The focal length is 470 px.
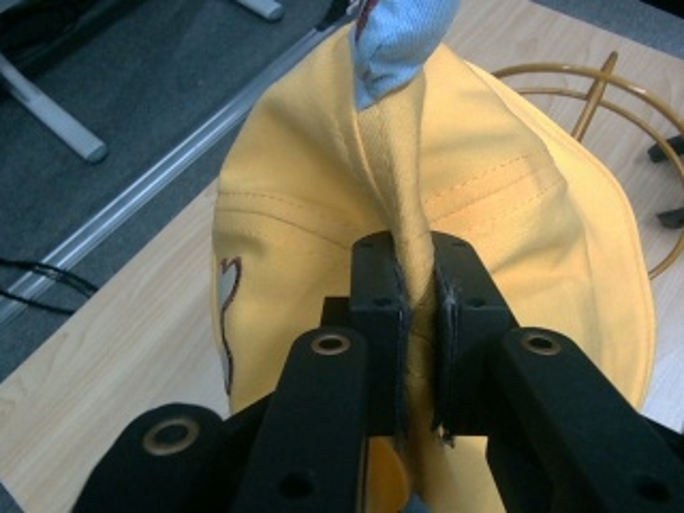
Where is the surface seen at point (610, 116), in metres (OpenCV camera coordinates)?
(0.310, -0.162, 0.518)

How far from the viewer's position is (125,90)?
149.9 cm

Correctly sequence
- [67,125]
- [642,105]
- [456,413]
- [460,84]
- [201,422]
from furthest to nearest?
[67,125], [642,105], [460,84], [456,413], [201,422]

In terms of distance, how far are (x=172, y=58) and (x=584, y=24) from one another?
133.7cm

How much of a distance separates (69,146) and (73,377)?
1.188 metres

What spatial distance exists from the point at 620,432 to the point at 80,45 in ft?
6.460

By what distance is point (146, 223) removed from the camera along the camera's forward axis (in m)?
1.269

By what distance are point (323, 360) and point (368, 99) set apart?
0.181 feet

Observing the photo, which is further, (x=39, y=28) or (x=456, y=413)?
(x=39, y=28)

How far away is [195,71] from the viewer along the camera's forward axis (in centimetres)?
150.4

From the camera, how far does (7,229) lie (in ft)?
4.285

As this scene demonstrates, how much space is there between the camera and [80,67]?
1.574m

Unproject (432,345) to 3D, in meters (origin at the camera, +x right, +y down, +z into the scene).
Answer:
(0.018, 0.018, 0.091)

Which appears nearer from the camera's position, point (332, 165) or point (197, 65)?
point (332, 165)

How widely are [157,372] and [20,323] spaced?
37.57 inches

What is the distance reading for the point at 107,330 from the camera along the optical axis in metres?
0.474

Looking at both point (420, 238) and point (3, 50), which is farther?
point (3, 50)

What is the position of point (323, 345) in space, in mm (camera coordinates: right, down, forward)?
(-3, 14, 76)

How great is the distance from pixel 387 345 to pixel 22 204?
1557 mm

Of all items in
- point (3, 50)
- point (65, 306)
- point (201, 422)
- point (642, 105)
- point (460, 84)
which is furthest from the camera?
point (3, 50)

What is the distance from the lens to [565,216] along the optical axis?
0.144 metres

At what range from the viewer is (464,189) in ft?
0.435

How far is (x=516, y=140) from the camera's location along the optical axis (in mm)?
141
